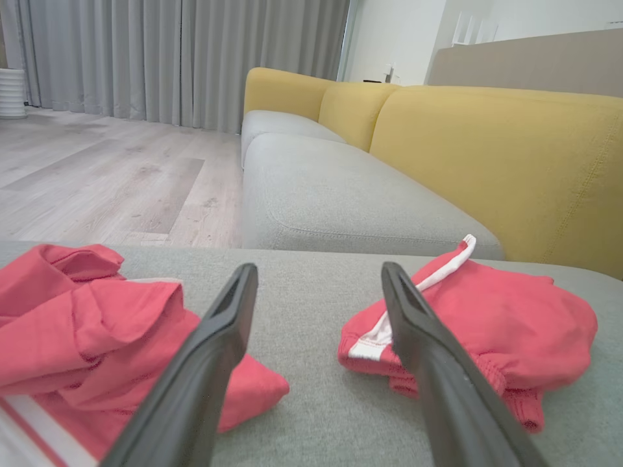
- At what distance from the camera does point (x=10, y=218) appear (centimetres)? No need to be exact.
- 107 centimetres.
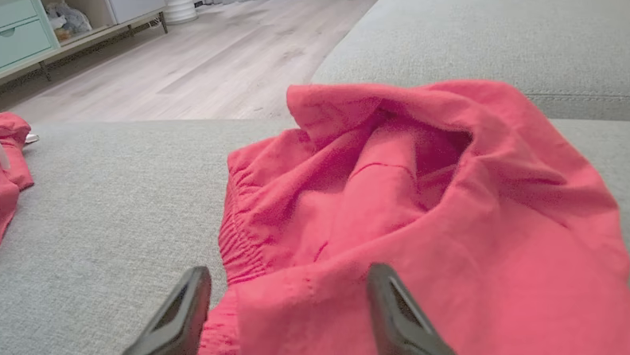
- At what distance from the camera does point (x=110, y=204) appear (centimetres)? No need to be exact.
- 24 centimetres.
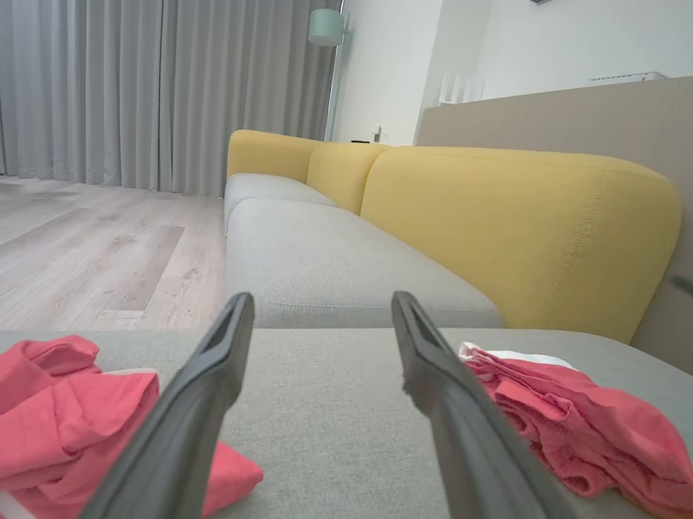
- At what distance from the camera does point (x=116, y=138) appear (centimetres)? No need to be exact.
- 301 centimetres.
